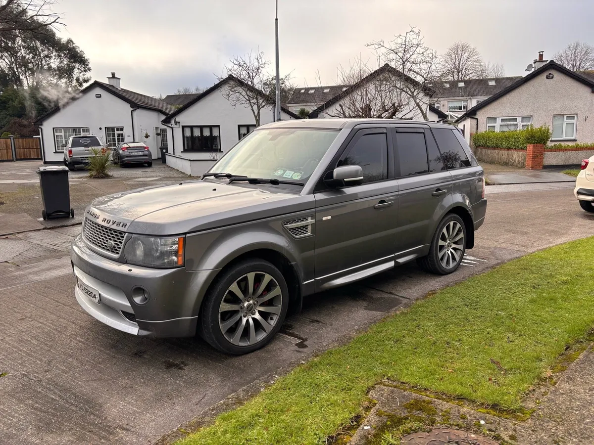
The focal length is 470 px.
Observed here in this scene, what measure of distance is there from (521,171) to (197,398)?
23.0 m

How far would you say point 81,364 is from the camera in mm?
3770

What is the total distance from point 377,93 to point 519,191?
748 centimetres

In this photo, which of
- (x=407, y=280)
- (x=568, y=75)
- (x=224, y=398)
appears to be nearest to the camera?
(x=224, y=398)

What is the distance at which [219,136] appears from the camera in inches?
1296

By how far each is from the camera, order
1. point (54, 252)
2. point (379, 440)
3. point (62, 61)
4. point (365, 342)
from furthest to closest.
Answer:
point (62, 61), point (54, 252), point (365, 342), point (379, 440)

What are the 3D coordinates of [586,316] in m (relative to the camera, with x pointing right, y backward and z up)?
(2.64, -4.31, -0.86)

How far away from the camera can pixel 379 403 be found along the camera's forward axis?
9.77 feet

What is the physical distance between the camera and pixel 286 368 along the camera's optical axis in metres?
3.61

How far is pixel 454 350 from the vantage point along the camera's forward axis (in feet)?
12.3

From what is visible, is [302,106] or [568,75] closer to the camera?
[568,75]

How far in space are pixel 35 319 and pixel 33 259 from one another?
2.90 metres

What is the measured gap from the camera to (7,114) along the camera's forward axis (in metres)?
48.3

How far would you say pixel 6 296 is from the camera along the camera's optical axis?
5.46 meters

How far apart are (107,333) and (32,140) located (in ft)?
134

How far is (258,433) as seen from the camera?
274 centimetres

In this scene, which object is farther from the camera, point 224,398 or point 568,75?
point 568,75

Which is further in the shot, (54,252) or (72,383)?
(54,252)

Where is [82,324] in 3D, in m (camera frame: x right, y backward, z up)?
(-2.08, -4.59, -0.99)

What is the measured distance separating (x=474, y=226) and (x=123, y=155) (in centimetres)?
2469

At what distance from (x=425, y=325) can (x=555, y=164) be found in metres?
23.4

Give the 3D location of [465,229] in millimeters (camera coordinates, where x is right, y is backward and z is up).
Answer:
(2274, -6375, -97)

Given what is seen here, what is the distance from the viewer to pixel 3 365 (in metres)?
3.78
